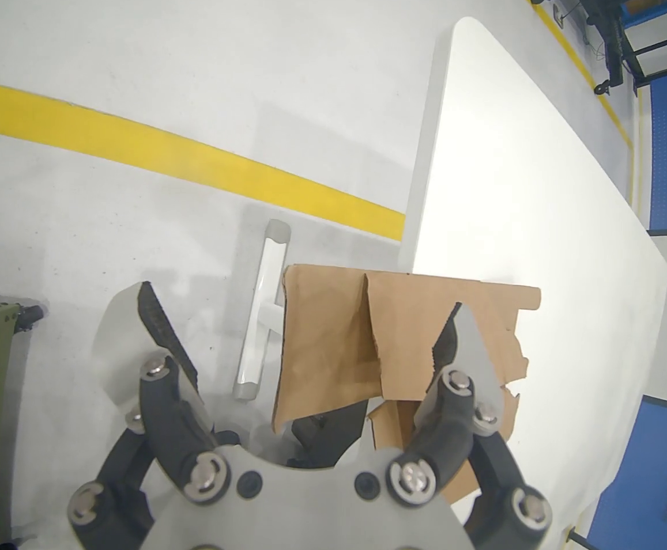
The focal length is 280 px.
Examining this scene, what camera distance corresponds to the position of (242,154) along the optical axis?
71.5cm

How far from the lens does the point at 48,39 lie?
0.49 meters

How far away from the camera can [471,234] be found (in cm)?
21.0

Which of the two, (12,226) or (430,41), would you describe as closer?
(12,226)

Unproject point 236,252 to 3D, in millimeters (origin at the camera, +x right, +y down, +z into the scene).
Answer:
(-253, -59, 708)

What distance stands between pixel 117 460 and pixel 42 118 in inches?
30.86

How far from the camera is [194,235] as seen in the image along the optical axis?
0.65 m

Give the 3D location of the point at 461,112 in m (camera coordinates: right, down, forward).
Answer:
(0.087, -0.111, 0.195)

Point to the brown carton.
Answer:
(362, 338)

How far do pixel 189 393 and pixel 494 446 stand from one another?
94mm

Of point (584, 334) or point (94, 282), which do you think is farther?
point (94, 282)

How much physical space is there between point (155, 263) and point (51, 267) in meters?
0.20

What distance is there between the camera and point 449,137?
0.625ft

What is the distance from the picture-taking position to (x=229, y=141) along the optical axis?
27.46 inches

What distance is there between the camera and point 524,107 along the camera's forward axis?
24.1 centimetres

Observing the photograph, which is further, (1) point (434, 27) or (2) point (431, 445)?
(1) point (434, 27)

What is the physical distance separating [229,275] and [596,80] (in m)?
2.96

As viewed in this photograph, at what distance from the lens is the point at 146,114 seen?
1.956 feet
